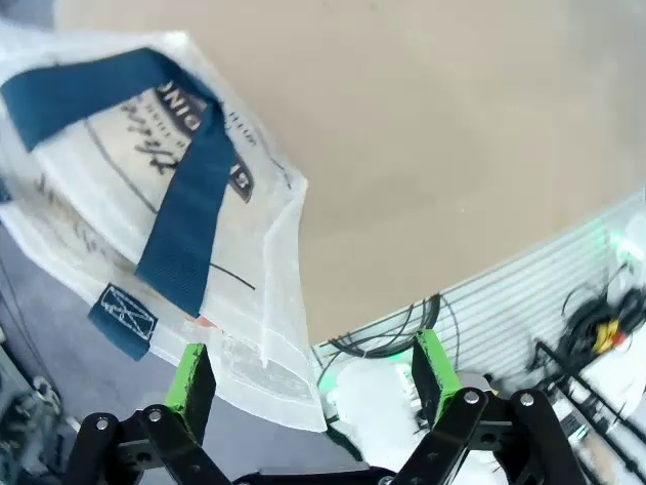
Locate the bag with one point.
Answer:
(129, 171)

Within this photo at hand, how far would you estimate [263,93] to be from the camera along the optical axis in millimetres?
408

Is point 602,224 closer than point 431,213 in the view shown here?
No

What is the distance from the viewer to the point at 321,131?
1.427 feet

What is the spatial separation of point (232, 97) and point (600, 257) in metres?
0.927

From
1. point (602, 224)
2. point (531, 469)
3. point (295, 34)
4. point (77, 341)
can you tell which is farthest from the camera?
point (77, 341)

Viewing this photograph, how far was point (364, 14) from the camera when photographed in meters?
0.387

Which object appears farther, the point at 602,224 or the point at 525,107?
the point at 602,224

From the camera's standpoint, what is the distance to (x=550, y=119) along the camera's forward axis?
0.465 m

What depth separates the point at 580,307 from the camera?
0.823 m

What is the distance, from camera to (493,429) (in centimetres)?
8.8

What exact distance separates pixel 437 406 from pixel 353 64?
0.404 meters

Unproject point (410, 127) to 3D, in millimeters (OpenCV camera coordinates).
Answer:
(110, -145, 446)

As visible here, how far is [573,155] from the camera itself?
0.492 metres

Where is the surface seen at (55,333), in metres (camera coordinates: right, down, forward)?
(-1.291, 0.435, 1.425)

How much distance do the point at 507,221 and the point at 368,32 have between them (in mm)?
338

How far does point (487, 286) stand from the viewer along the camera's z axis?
0.730 meters

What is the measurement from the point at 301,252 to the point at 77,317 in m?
1.473
